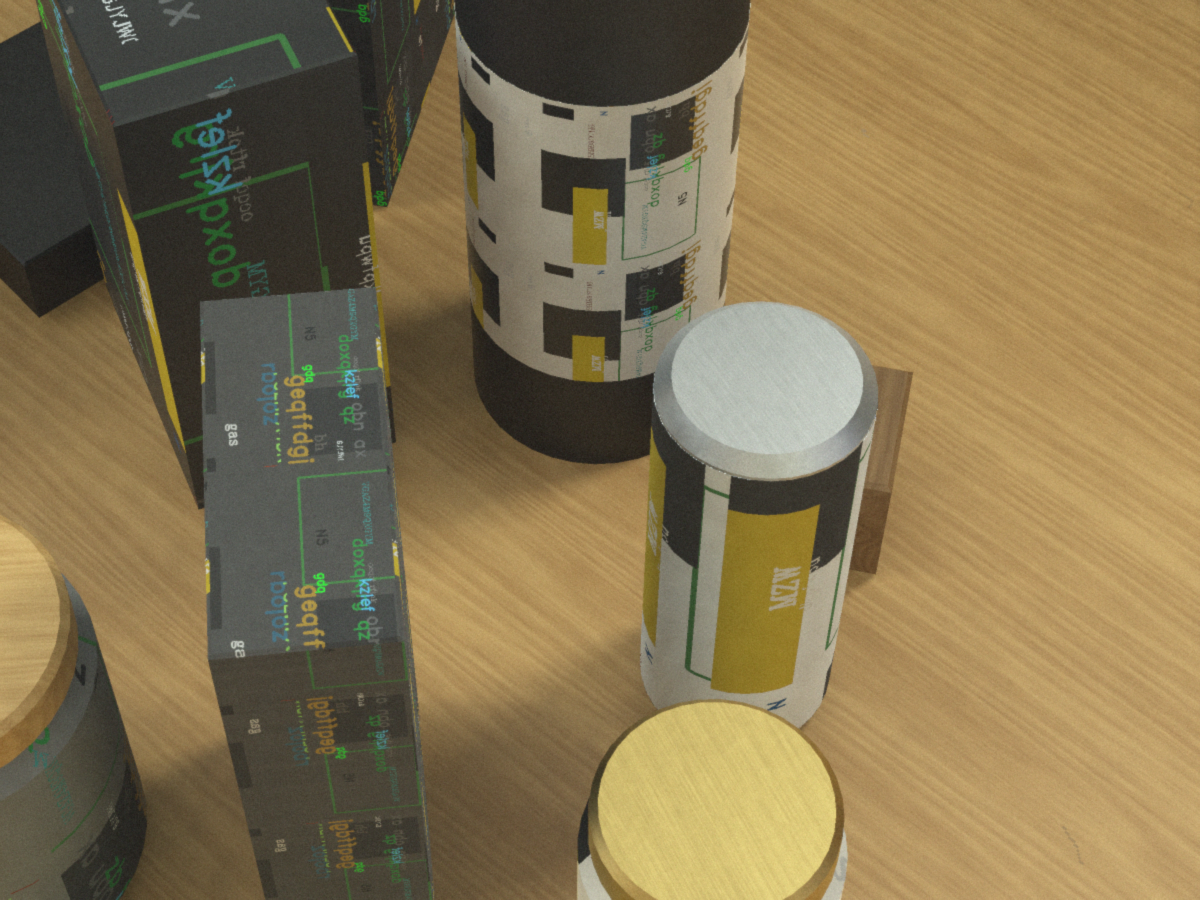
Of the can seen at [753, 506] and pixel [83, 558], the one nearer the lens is the can seen at [753, 506].
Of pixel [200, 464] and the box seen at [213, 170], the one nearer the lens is the box seen at [213, 170].
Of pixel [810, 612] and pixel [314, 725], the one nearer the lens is pixel [314, 725].
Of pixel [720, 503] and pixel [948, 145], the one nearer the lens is pixel [720, 503].
